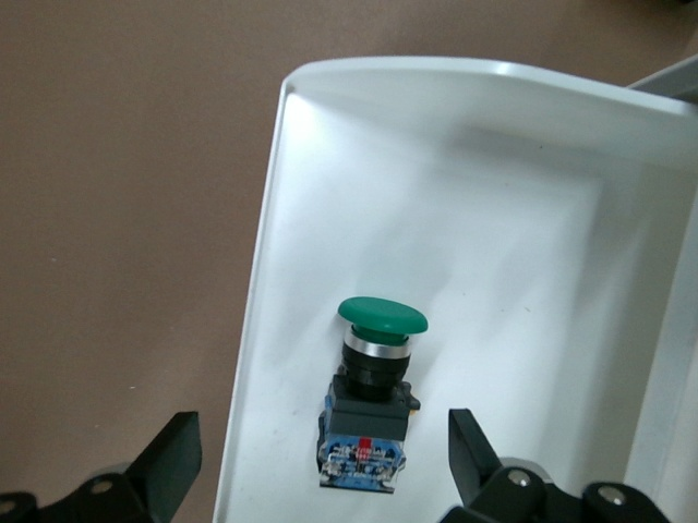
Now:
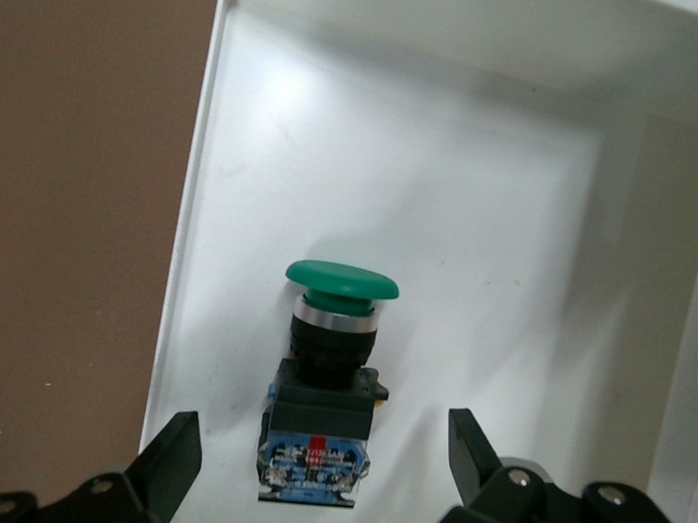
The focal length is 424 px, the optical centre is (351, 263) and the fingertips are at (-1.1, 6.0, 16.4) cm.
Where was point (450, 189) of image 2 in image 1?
[470, 232]
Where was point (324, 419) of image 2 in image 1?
[369, 425]
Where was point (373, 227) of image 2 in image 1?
[407, 266]
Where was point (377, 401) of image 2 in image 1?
[411, 411]
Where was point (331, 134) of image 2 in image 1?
[372, 193]
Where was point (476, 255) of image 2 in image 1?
[491, 287]
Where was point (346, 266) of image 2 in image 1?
[385, 301]
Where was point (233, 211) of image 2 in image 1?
[295, 259]
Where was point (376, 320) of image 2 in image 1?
[410, 347]
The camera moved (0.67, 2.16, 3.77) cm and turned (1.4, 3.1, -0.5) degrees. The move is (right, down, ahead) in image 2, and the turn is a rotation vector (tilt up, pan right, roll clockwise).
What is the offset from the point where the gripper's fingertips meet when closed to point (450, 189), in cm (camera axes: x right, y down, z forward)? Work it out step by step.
In image 1: (470, 232)
Lens distortion: small
With the camera's turn undone = (470, 232) rotated by (-1.4, -3.1, 0.5) degrees = (446, 244)
Shift in y = 244 - 189 = 55 px
Pixels from centre = 244 - 263 = -19 px
Depth = (focal length * move down - pixels from centre * move ahead) / shift = (424 * 2.16 - (-19) * 3.77) / 55 = (915.84 - (-71.63)) / 55 = 987.47 / 55 = 18.0 cm
Right of the camera = (x - centre x) * depth / focal length = (450 - 351) * 18.0 / 424 = 4.2 cm
Down from the camera = (y - centre y) * depth / focal length = (189 - 263) * 18.0 / 424 = -3.1 cm
Offset = (right, down, depth) - fingertips = (4.2, -3.1, 18.0) - (-1.1, 6.0, 16.4) = (5.3, -9.1, 1.6) cm
Is that point where the fingertips would close? no
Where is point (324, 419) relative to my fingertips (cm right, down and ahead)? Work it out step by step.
In image 1: (369, 425)
Lens distortion: small
With the camera's turn undone = (369, 425) rotated by (-1.4, -3.1, 0.5) degrees = (345, 437)
Shift in x = 345 - 324 = 21 px
Pixels from centre = 345 - 351 = -6 px
Depth = (focal length * move right - pixels from centre * move ahead) / shift = (424 * 0.67 - (-6) * 3.77) / 21 = (284.08 - (-22.62)) / 21 = 306.7 / 21 = 14.6 cm
Right of the camera = (x - centre x) * depth / focal length = (324 - 351) * 14.6 / 424 = -0.9 cm
Down from the camera = (y - centre y) * depth / focal length = (419 - 263) * 14.6 / 424 = 5.4 cm
Offset = (right, down, depth) - fingertips = (-0.9, 5.4, 14.6) - (-1.1, 6.0, 16.4) = (0.2, -0.6, -1.8) cm
Is that point where the fingertips would close? yes
